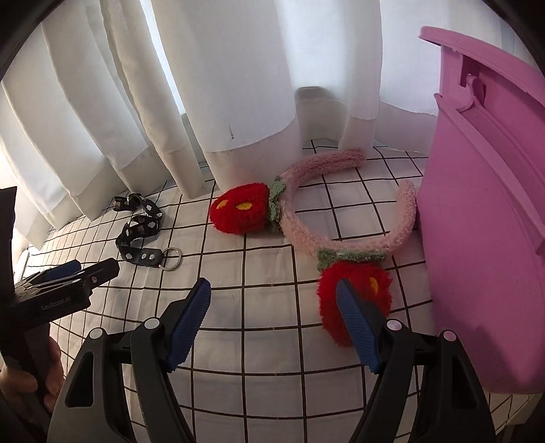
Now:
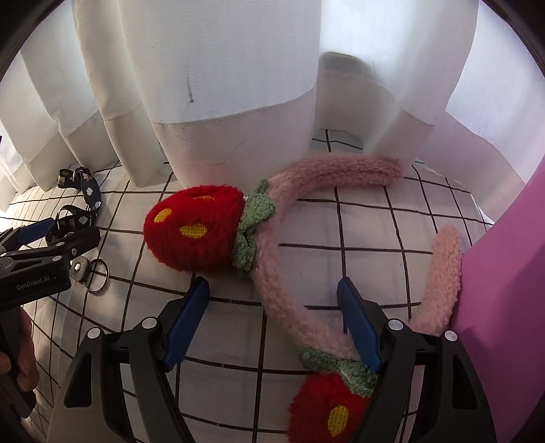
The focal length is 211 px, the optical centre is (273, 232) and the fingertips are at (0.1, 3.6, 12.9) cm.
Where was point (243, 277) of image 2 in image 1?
[276, 229]
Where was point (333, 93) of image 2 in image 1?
[310, 114]
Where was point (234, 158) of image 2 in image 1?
[258, 167]
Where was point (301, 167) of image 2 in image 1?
[297, 165]
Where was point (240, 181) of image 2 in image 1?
[264, 179]
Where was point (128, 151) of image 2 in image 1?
[183, 173]
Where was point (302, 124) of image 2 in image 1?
[294, 140]
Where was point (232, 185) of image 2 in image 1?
[259, 182]
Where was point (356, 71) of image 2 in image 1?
[320, 95]
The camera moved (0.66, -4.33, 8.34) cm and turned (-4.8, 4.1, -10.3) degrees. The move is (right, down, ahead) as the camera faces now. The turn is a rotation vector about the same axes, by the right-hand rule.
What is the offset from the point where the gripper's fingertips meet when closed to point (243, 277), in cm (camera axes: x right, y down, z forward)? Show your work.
Match in image 1: (276, 229)
Lens distortion: small
With the camera's turn undone = (276, 229) rotated by (4.8, -4.1, 10.3) degrees = (263, 211)
Disparity in y = 211 − 277 = -66 px
Pixels from centre = 211 − 232 = -21 px
Depth = (focal length × move down − pixels from centre × move ahead) ÷ disparity = (211 × (-4.33) − (-21) × 8.34) ÷ (-66) = (-913.63 − (-175.14)) ÷ (-66) = -738.49 ÷ (-66) = 11.2 cm
Right of the camera ≈ -1.7 cm
Down from the camera ≈ 2.5 cm
Offset = (right, down, depth) − fingertips = (-1.7, 2.5, 11.2) − (0.1, 3.6, 12.9) = (-1.8, -1.1, -1.7) cm
Between the fingers? maybe
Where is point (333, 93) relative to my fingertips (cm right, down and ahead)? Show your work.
Match in image 1: (310, 114)
Lens distortion: too large to triangulate
Depth ≈ 14.8 cm
Right of the camera ≈ 5.2 cm
Down from the camera ≈ -12.0 cm
Offset = (right, down, depth) − fingertips = (5.2, -12.0, 14.8) − (0.1, 3.6, 12.9) = (5.1, -15.6, 1.9) cm
Between the fingers? no
